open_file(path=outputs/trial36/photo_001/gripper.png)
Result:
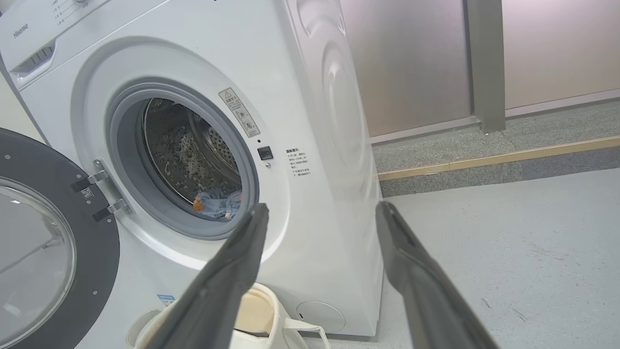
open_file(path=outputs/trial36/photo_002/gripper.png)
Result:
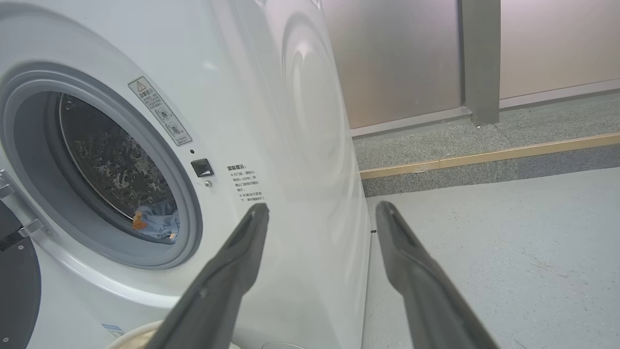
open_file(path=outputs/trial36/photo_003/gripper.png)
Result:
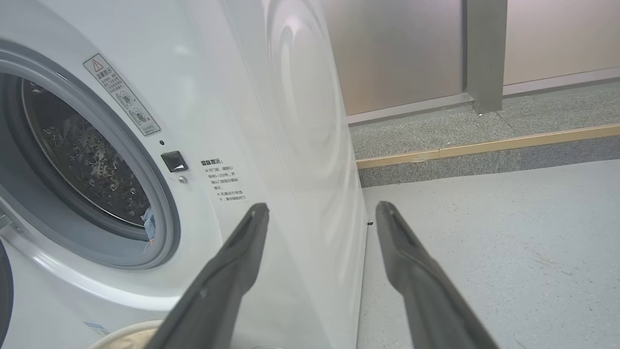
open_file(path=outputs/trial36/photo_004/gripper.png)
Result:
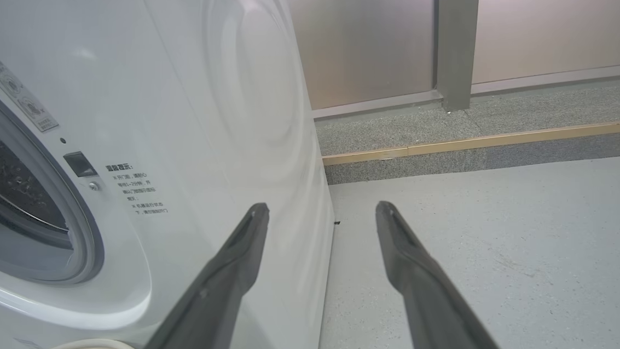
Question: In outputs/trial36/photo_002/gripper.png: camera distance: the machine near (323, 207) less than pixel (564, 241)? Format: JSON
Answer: {"value": true}

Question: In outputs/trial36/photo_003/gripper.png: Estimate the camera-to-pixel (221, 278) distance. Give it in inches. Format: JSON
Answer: {"value_in": 3.0}

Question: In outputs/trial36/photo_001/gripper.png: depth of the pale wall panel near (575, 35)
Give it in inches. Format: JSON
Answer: {"value_in": 37.9}

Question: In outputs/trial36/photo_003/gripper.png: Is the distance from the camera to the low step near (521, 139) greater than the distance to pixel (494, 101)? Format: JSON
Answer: {"value": false}

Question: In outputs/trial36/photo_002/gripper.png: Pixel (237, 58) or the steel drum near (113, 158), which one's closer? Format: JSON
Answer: {"value": "pixel (237, 58)"}

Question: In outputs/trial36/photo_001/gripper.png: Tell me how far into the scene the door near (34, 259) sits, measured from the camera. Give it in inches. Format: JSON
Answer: {"value_in": 19.2}

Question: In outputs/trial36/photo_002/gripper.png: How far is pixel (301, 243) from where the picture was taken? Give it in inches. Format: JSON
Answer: {"value_in": 13.5}

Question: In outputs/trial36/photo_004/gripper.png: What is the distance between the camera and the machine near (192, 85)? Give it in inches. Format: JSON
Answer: {"value_in": 8.9}

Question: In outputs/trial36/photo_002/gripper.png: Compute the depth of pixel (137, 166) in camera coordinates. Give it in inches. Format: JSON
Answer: {"value_in": 22.4}

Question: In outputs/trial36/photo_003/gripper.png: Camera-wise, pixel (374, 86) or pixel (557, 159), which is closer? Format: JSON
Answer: {"value": "pixel (557, 159)"}

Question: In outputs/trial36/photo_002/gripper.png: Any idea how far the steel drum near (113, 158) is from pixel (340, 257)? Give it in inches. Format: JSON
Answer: {"value_in": 19.8}

